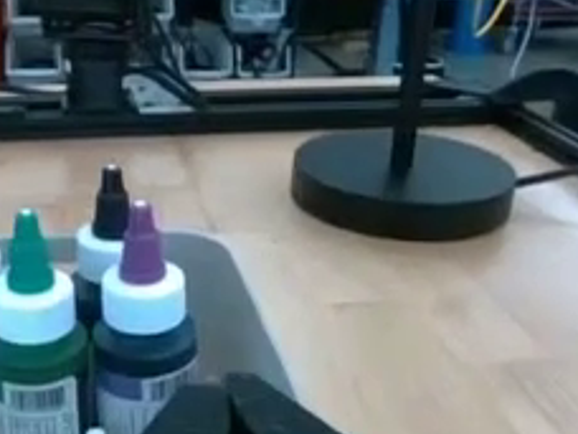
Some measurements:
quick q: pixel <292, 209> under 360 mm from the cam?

No.

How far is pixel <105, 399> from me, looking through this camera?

Roughly 262 mm.

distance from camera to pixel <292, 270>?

495 mm.

